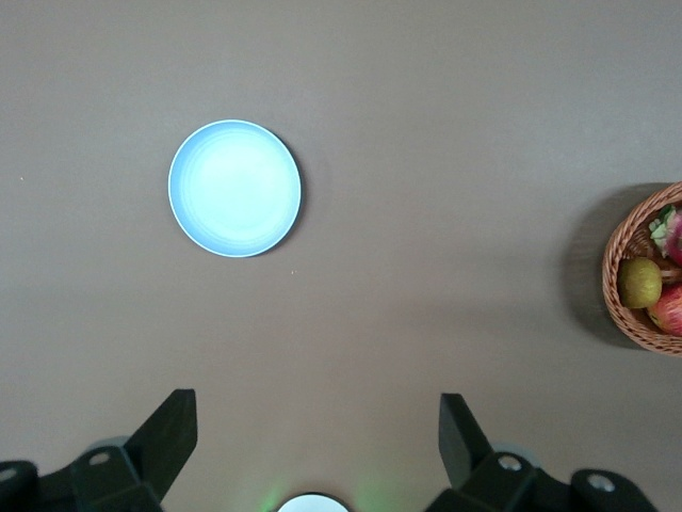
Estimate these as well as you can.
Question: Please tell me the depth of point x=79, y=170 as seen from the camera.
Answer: 638 millimeters.

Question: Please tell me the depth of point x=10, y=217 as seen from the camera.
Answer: 658 millimeters.

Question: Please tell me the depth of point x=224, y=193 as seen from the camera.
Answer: 623 millimeters.

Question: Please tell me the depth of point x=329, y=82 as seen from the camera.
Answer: 594 millimeters.

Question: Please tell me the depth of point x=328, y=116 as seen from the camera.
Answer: 601 millimeters.

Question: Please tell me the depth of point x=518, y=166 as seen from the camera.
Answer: 597 millimeters.

